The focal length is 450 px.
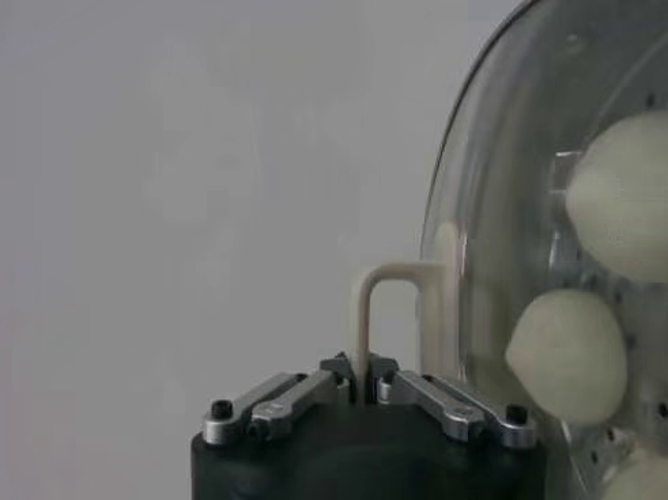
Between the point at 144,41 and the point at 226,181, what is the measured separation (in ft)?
0.585

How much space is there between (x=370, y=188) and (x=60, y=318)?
0.366 meters

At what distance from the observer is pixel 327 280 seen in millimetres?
491

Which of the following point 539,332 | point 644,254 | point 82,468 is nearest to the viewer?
point 644,254

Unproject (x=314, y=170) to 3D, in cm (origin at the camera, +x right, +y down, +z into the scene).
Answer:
(-2.1, -8.7, 49.4)

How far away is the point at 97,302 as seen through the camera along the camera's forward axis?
0.487 m

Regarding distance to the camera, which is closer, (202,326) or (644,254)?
(644,254)

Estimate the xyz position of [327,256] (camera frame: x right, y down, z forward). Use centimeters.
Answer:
(-0.8, 0.7, 49.2)

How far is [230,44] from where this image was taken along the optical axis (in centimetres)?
49.1

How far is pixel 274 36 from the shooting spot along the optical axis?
491 millimetres

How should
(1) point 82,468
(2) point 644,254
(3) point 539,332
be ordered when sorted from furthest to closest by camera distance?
(1) point 82,468 → (3) point 539,332 → (2) point 644,254

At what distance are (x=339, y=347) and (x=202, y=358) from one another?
15.0cm

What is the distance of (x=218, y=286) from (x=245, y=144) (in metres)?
0.157

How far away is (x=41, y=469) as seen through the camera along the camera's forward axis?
0.476 m

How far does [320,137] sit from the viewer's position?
49.4 centimetres

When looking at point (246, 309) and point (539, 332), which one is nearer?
point (539, 332)

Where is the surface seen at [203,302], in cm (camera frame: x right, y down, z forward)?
(-14.3, 5.7, 48.9)

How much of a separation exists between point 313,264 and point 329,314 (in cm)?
5.8

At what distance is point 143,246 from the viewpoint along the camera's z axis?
0.490 m

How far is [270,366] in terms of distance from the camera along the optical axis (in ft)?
1.598

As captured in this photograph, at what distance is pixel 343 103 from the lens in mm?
493

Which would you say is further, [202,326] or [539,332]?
[202,326]

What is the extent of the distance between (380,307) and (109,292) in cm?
29.6
